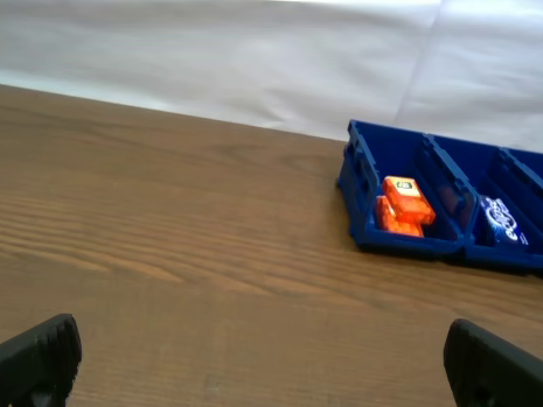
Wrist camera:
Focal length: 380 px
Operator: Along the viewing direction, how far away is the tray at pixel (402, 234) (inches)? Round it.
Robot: About 14 inches.
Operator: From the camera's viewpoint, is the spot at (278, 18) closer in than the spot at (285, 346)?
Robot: No.
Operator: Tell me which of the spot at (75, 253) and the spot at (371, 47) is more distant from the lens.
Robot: The spot at (371, 47).
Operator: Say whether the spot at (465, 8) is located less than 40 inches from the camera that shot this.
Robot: Yes.
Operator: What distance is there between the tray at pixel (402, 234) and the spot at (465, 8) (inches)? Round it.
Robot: About 14 inches.
